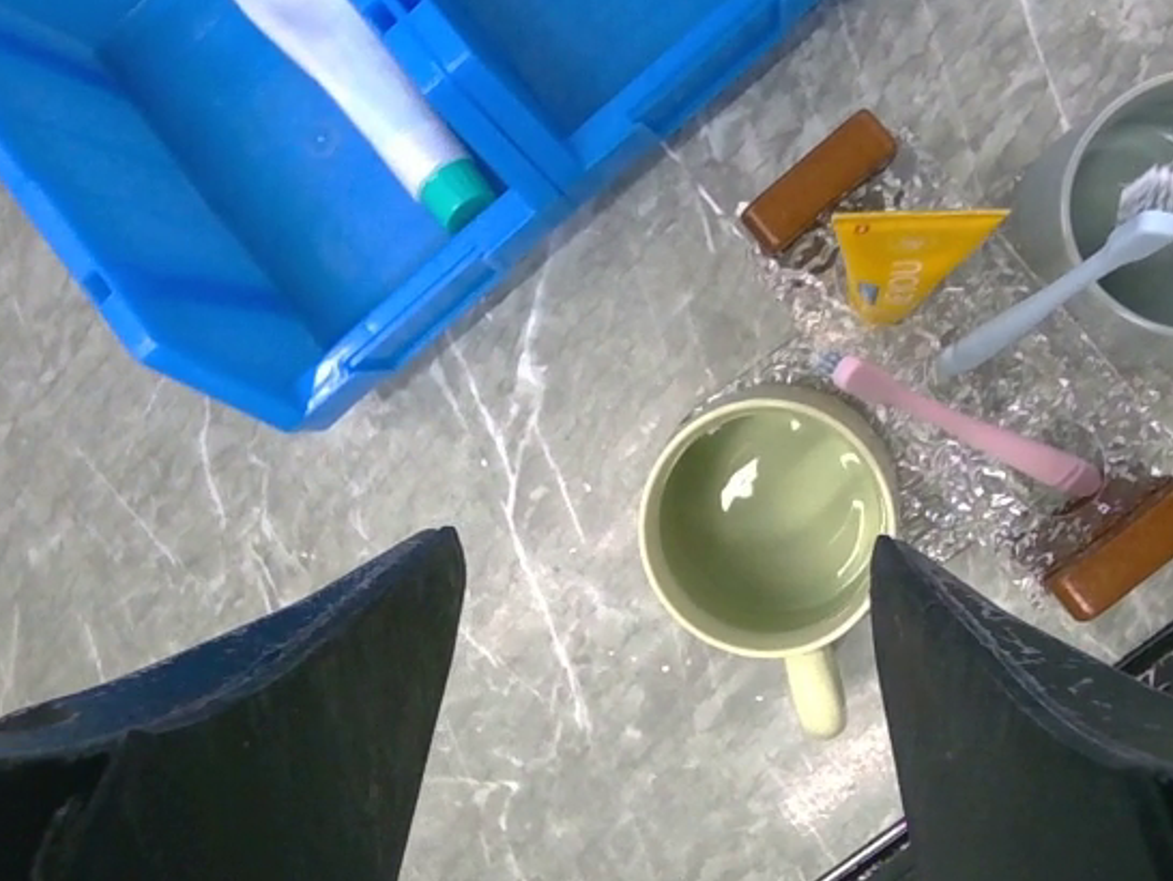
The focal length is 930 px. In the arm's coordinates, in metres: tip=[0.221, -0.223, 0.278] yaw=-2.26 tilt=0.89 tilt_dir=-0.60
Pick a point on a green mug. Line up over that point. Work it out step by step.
Green mug: pixel (770, 482)
Going straight down, the gripper lands at: (753, 485)
Error right in the image ≈ 0.007 m
Error up in the image ≈ 0.001 m
Image right, in the arm's axes = (cos(yaw), sin(yaw)) = (cos(-2.26), sin(-2.26)) = (-0.636, -0.772)
Image up, in the arm's axes = (-sin(yaw), cos(yaw)) = (0.772, -0.636)
Move = error right * image right + error up * image up = 0.007 * (-0.636, -0.772) + 0.001 * (0.772, -0.636) = (-0.004, -0.006) m
Target = tip + move = (0.221, -0.223) + (-0.004, -0.006) = (0.217, -0.229) m
Length of the move = sqrt((-0.004)^2 + (-0.006)^2) = 0.007 m
Lined up to begin with (within 0.02 m)? 0.007 < 0.02, so yes
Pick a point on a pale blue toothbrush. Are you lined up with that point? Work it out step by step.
Pale blue toothbrush: pixel (1143, 233)
Going straight down, the gripper lands at: (753, 485)
Error right in the image ≈ 0.099 m
Error up in the image ≈ 0.066 m
Image right, in the arm's axes = (cos(yaw), sin(yaw)) = (cos(-2.26), sin(-2.26)) = (-0.636, -0.772)
Image up, in the arm's axes = (-sin(yaw), cos(yaw)) = (0.772, -0.636)
Move = error right * image right + error up * image up = 0.099 * (-0.636, -0.772) + 0.066 * (0.772, -0.636) = (-0.012, -0.118) m
Target = tip + move = (0.221, -0.223) + (-0.012, -0.118) = (0.209, -0.341) m
Length of the move = sqrt((-0.012)^2 + (-0.118)^2) = 0.119 m
Lined up (within 0.02 m)? 0.119 >= 0.02, so no
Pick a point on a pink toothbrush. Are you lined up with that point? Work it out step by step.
Pink toothbrush: pixel (1049, 465)
Going straight down, the gripper lands at: (753, 485)
Error right in the image ≈ 0.113 m
Error up in the image ≈ 0.011 m
Image right, in the arm's axes = (cos(yaw), sin(yaw)) = (cos(-2.26), sin(-2.26)) = (-0.636, -0.772)
Image up, in the arm's axes = (-sin(yaw), cos(yaw)) = (0.772, -0.636)
Move = error right * image right + error up * image up = 0.113 * (-0.636, -0.772) + 0.011 * (0.772, -0.636) = (-0.063, -0.094) m
Target = tip + move = (0.221, -0.223) + (-0.063, -0.094) = (0.158, -0.317) m
Length of the move = sqrt((-0.063)^2 + (-0.094)^2) = 0.113 m
Lined up (within 0.02 m)? 0.113 >= 0.02, so no
